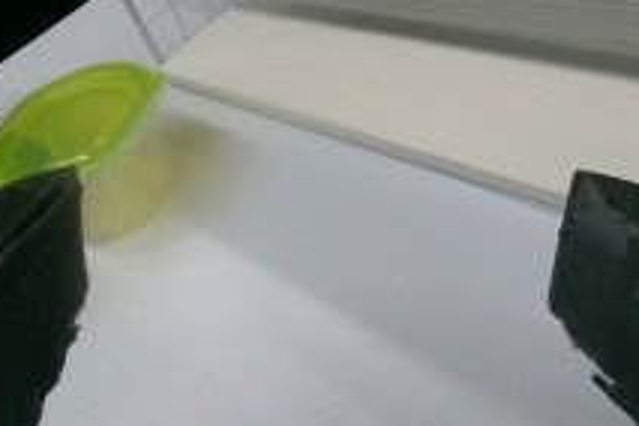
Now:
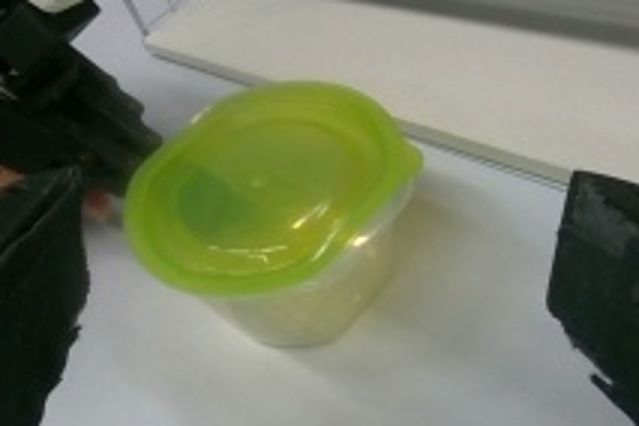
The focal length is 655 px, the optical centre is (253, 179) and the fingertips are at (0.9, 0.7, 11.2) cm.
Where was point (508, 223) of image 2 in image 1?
[510, 247]
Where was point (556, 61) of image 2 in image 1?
[564, 91]
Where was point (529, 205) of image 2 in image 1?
[530, 230]
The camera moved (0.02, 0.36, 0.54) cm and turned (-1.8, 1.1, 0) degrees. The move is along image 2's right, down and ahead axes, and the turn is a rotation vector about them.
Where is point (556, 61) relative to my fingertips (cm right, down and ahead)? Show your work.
In image 1: (564, 91)
Lens distortion: small
With the camera's turn undone = (564, 91) rotated by (1.8, -1.1, 0) degrees = (550, 71)
Disparity in y = 71 - 61 = 10 px
Pixels from centre = 71 - 179 = -108 px
Depth = (focal length * move down - pixels from centre * move ahead) / disparity = (655 * 0.36 - (-108) * 0.54) / 10 = (235.8 - (-58.32)) / 10 = 294.12 / 10 = 29.4 cm
Right of the camera = (x - centre x) * depth / focal length = (556 - 253) * 29.4 / 655 = 13.6 cm
Down from the camera = (y - centre y) * depth / focal length = (61 - 179) * 29.4 / 655 = -5.3 cm
From the fingertips = (right, down, depth) - fingertips = (13.6, -5.3, 29.4) - (0.9, 0.7, 11.2) = (12.7, -6.0, 18.2) cm
If I closed now, would that point be between the fingertips? no
